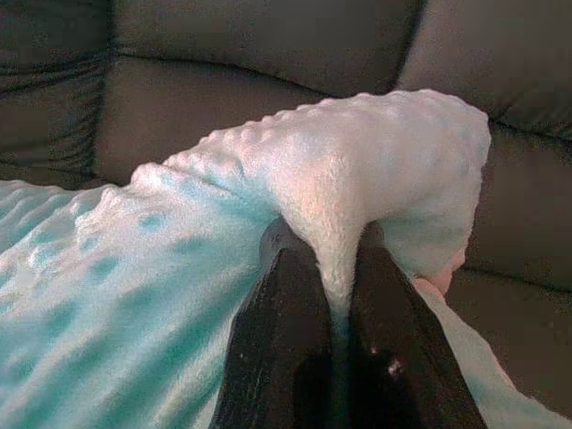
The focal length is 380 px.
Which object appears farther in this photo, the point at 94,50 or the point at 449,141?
the point at 94,50

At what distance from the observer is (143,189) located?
143 mm

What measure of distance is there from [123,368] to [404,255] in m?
0.093

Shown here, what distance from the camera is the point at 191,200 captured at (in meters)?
0.119

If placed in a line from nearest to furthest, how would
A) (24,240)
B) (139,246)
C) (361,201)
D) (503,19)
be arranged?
(361,201) → (139,246) → (24,240) → (503,19)

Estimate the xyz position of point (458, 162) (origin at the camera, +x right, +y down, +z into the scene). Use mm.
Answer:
(62, -19, 133)

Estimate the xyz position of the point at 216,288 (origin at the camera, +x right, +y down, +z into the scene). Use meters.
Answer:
(-0.018, 0.019, 0.098)

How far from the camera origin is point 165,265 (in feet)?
0.334

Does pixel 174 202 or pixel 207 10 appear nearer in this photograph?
pixel 174 202

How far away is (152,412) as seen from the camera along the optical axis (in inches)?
3.18

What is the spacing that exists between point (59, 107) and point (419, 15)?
0.651 m

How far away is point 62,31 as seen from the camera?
0.640m

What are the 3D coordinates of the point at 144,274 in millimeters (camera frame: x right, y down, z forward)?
(-38, 16, 100)

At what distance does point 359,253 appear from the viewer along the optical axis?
0.242 ft

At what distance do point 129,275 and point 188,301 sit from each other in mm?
19

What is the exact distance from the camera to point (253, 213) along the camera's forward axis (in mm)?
107

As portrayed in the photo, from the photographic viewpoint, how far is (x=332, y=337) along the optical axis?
69mm

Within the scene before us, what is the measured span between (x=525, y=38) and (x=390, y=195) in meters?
0.612

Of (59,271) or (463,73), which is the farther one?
(463,73)

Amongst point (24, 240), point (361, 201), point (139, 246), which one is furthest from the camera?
point (24, 240)

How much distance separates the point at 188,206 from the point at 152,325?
39 millimetres

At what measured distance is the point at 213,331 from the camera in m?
0.092

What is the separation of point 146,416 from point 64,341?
0.102 feet
